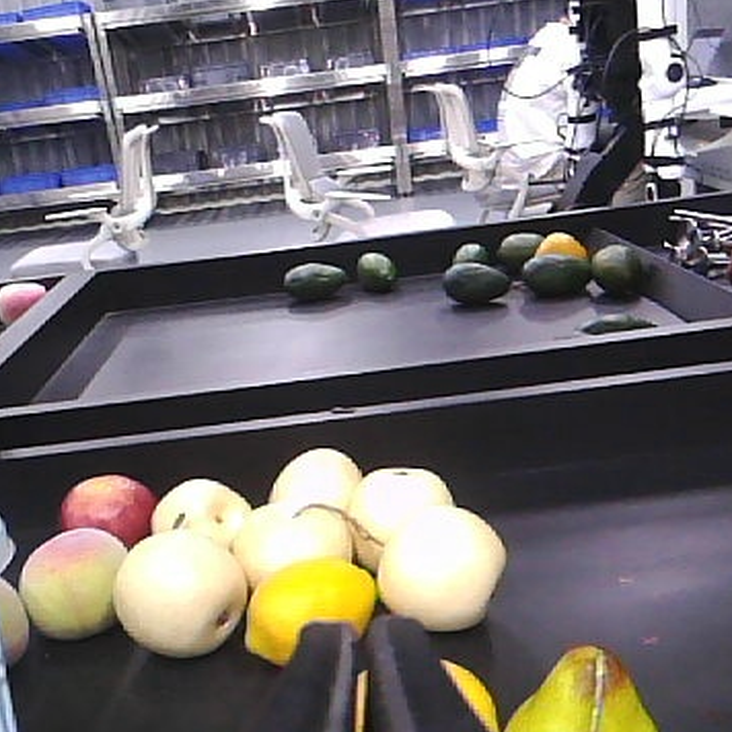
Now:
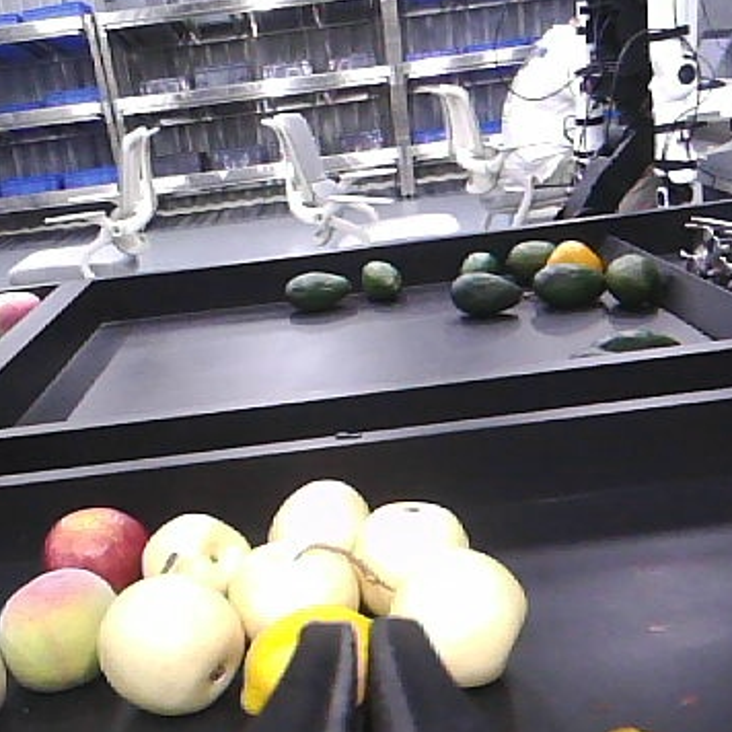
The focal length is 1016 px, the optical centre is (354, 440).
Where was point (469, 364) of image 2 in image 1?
[458, 347]
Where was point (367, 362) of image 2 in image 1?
[361, 346]
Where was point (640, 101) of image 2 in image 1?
[630, 99]
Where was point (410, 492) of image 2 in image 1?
[400, 459]
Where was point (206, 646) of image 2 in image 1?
[212, 595]
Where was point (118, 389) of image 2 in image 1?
[124, 371]
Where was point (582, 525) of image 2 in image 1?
[561, 492]
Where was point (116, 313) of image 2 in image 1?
[119, 304]
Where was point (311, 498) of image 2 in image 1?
[308, 465]
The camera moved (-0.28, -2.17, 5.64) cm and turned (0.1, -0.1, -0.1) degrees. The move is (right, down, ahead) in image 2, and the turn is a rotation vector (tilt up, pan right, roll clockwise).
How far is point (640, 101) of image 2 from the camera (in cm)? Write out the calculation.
Match in image 1: (630, 99)
Lens distortion: small
With the camera's turn undone = (630, 99) rotated by (-0.1, 0.1, 0.1) degrees = (632, 101)
Parallax in x = 632 - 640 = -8 px, too small to triangulate
Depth ≈ 239.9 cm
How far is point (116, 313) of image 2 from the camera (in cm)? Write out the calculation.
Match in image 1: (119, 304)
Lens distortion: small
With the camera's turn undone = (119, 304) rotated by (-0.1, 0.1, 0.1) degrees = (121, 305)
Parallax in y = 305 - 313 = -8 px, too small to triangulate
Depth ≈ 160.5 cm
